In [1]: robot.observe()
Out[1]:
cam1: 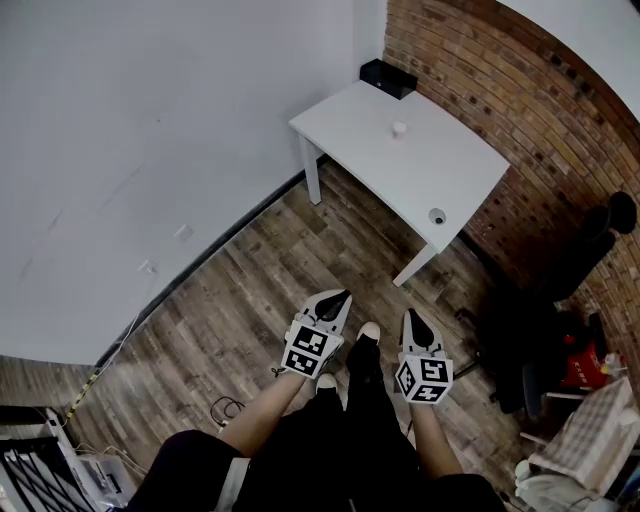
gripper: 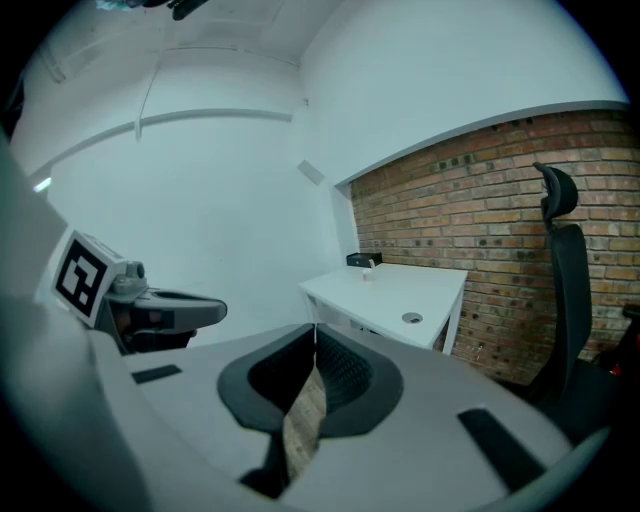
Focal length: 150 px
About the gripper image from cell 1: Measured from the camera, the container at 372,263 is 99.4 cm away.
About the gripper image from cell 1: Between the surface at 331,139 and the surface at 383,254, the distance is 96.1 cm.
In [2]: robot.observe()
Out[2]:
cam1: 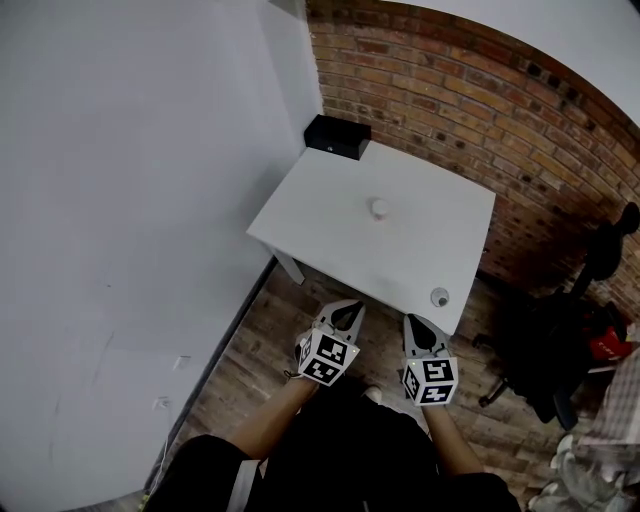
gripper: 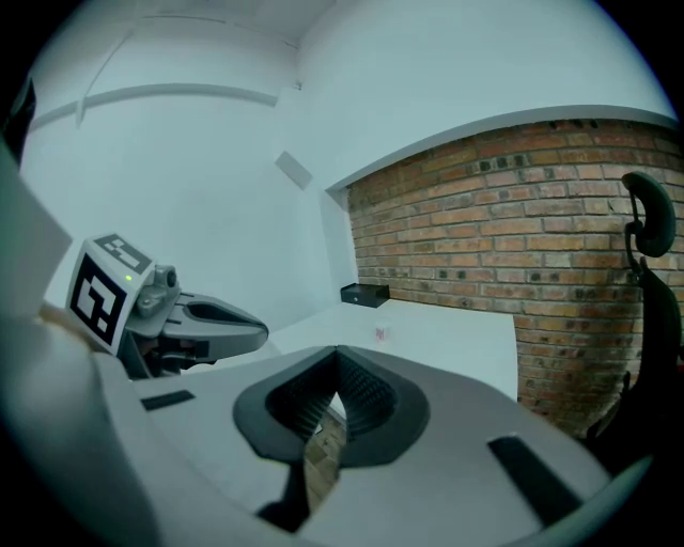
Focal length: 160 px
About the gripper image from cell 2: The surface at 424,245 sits 66.2 cm from the camera.
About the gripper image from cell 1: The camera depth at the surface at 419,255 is 82.5 cm.
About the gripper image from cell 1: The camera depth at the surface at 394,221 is 92.7 cm.
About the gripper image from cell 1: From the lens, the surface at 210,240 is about 84.7 cm away.
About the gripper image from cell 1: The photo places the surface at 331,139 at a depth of 99.8 cm.
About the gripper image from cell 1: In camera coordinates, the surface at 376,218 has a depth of 104.7 cm.
